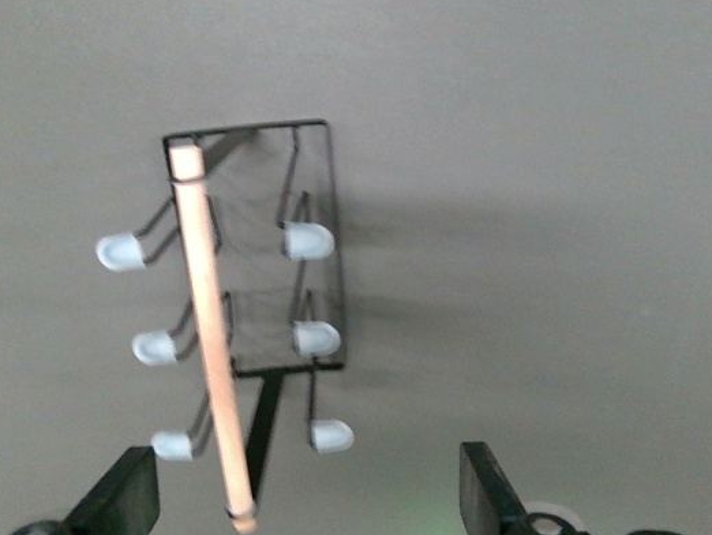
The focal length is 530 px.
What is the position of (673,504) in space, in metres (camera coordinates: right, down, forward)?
(0.346, 0.258, 0.573)

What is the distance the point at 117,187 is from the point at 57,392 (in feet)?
0.731

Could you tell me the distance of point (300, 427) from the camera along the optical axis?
530 millimetres

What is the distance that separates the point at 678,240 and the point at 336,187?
0.303m

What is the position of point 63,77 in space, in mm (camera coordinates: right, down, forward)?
(-229, -149, 408)

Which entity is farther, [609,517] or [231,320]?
[609,517]

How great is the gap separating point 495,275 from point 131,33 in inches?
14.02

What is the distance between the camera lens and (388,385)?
0.514m

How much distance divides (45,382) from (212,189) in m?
0.263

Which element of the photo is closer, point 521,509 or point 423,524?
point 521,509

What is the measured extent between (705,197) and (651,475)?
30.0 cm

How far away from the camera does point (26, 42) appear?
15.72 inches

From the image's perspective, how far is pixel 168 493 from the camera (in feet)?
1.824

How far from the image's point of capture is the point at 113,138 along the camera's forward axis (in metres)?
0.426

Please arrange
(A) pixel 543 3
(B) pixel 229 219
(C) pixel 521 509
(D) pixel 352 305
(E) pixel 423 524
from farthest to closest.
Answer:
(E) pixel 423 524 → (D) pixel 352 305 → (B) pixel 229 219 → (A) pixel 543 3 → (C) pixel 521 509

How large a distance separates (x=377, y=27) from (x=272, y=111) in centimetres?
10.2

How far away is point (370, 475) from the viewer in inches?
21.75

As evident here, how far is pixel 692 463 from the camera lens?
554mm

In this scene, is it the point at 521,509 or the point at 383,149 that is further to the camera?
the point at 383,149

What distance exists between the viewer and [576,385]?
51.7 centimetres

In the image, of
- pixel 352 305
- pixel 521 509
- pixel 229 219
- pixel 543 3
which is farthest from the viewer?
pixel 352 305

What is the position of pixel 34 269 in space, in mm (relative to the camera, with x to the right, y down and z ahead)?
(-287, 2, 463)

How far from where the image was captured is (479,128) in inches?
16.93
